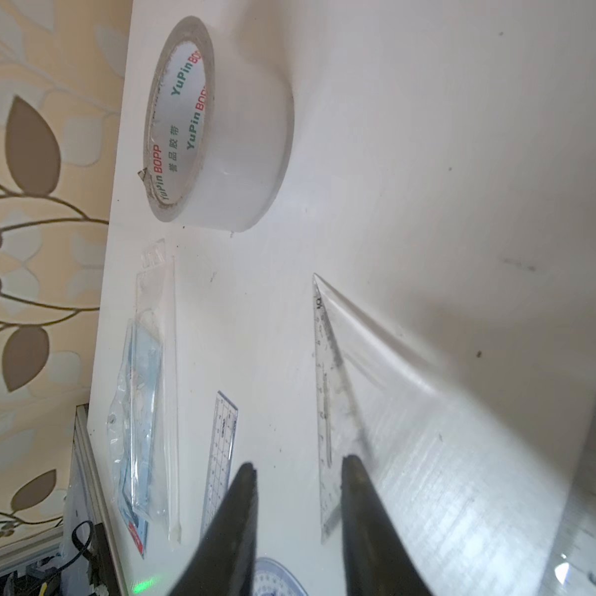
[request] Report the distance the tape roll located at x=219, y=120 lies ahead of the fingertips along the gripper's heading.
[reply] 3.9 inches
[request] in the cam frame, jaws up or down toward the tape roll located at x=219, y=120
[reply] up
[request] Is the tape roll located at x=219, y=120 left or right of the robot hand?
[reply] left
